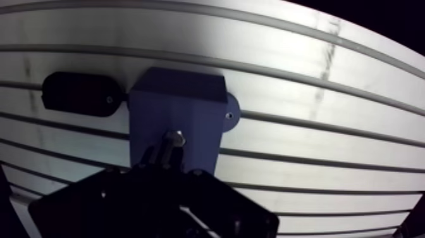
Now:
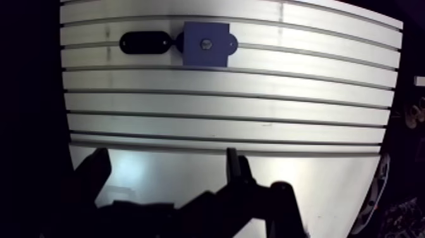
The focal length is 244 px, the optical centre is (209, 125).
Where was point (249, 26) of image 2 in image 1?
[264, 82]
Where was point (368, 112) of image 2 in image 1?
[398, 199]
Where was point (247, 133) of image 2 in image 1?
hidden
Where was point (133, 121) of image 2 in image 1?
hidden
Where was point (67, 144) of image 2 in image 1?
[9, 198]
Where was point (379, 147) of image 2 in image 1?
[394, 230]
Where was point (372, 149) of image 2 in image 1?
[387, 231]
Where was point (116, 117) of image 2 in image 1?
[57, 183]
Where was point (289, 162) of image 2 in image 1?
out of view
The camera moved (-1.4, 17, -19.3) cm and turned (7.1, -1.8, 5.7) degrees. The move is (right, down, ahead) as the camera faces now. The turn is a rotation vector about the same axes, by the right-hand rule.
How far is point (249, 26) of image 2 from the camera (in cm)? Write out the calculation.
Same point in image 1: (264, 82)
Lens distortion: too large to triangulate
Depth ≈ 43.5 cm
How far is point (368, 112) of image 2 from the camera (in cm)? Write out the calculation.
Same point in image 1: (398, 199)
Lens distortion: too large to triangulate
Depth ≈ 49.3 cm
